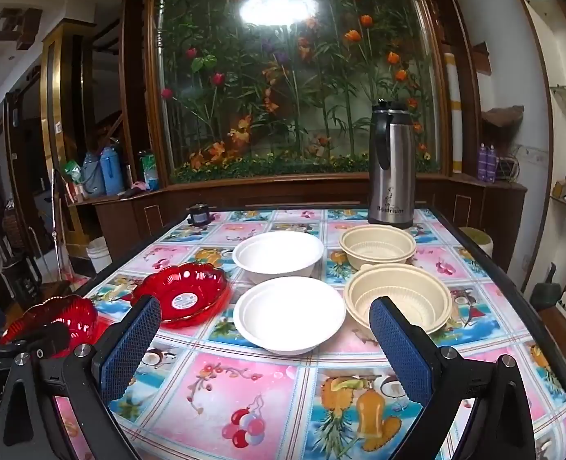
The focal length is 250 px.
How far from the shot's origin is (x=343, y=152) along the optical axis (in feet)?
4.408

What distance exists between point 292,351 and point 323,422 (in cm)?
8.4

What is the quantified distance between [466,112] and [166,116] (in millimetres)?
1892

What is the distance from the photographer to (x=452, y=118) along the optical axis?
117.0 centimetres

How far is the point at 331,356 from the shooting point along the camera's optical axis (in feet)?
0.856

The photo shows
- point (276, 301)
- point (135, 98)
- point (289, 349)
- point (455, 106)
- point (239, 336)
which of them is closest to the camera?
point (289, 349)

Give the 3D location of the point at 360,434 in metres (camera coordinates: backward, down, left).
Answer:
(-0.161, 0.182, -0.074)

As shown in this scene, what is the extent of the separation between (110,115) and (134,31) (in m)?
0.794

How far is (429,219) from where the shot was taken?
2.177 ft

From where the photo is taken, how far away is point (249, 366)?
250 mm

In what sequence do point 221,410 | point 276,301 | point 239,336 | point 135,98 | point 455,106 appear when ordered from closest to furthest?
1. point 221,410
2. point 239,336
3. point 276,301
4. point 455,106
5. point 135,98

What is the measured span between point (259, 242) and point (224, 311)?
0.156 metres

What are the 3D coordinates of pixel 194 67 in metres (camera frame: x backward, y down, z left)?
(-1.210, -0.981, 0.513)

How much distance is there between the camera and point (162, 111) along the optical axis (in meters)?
1.345

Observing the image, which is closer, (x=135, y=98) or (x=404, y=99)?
(x=404, y=99)

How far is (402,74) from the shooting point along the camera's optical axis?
1.110 metres

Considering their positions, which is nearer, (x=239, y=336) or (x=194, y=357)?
(x=194, y=357)

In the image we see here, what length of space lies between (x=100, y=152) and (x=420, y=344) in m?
2.045

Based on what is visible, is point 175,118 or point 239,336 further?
point 175,118

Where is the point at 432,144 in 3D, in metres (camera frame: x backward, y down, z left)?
(-1.225, -0.494, -0.883)

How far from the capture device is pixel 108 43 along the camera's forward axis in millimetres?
1411

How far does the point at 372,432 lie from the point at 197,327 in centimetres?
25.3

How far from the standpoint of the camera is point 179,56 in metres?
1.199
